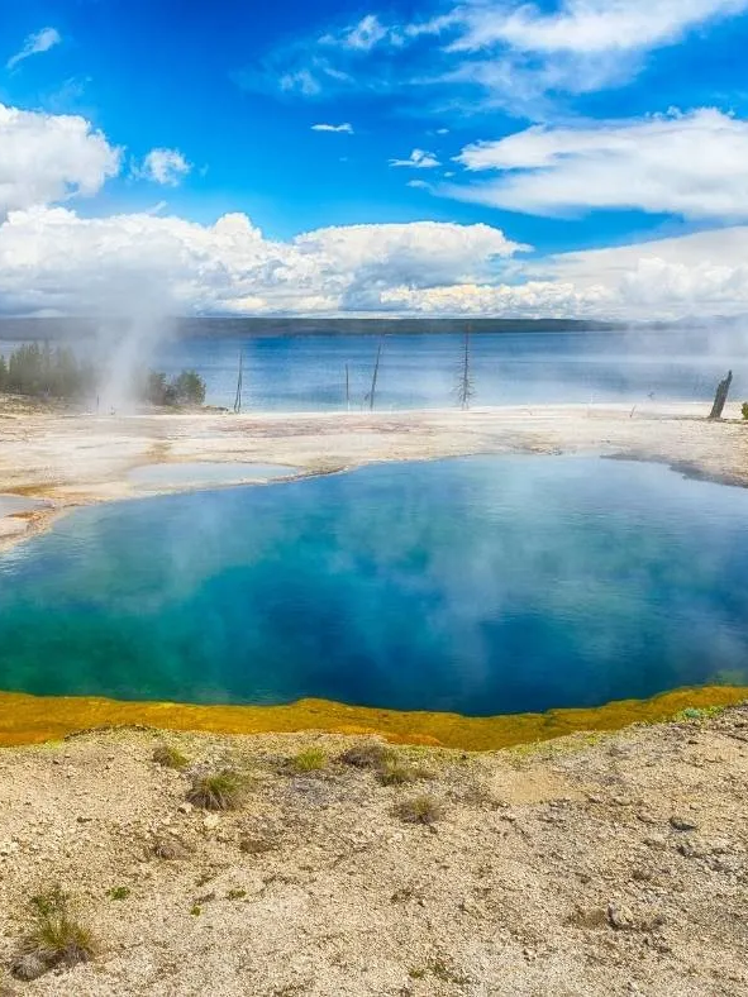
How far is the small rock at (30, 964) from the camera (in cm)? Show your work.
Endpoints: (10, 964), (51, 964)
Actual size ≈ 27.9 cm
Size in pixels = 51 − 10 = 41 px
Focal length ≈ 890 px
Distance from the camera = focal length × actual size ÷ size in pixels = 890 × 27.9 ÷ 41 = 605.6 cm
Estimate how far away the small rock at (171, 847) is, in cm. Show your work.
Endpoints: (151, 850), (188, 850)
Actual size ≈ 32.4 cm
Size in pixels = 188 − 151 = 37 px
Distance from the camera = focal length × actual size ÷ size in pixels = 890 × 32.4 ÷ 37 = 779.4 cm
